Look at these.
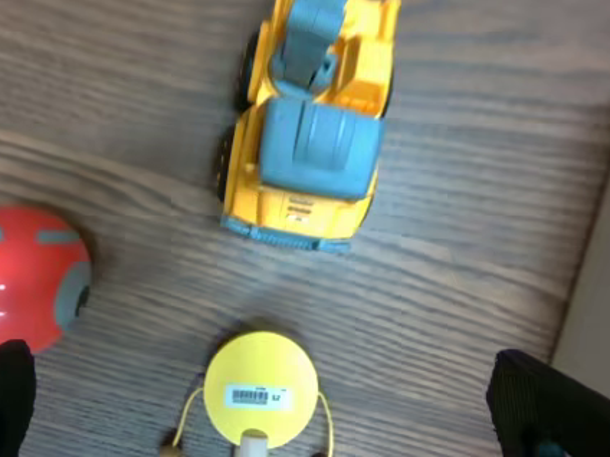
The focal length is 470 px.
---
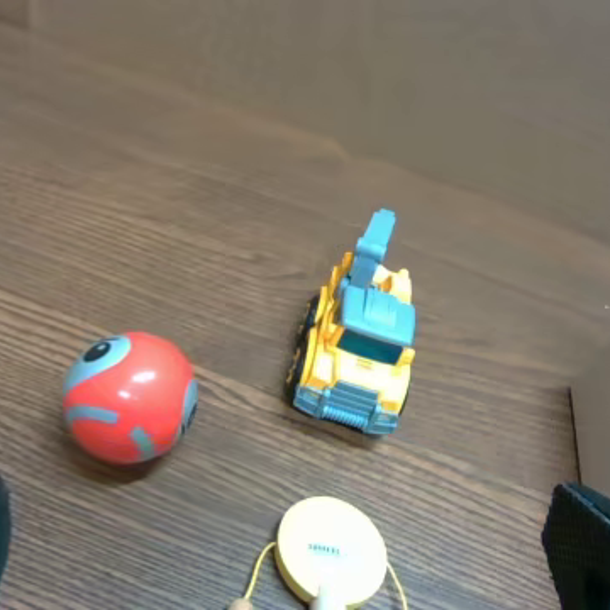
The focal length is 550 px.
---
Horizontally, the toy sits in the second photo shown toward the left.
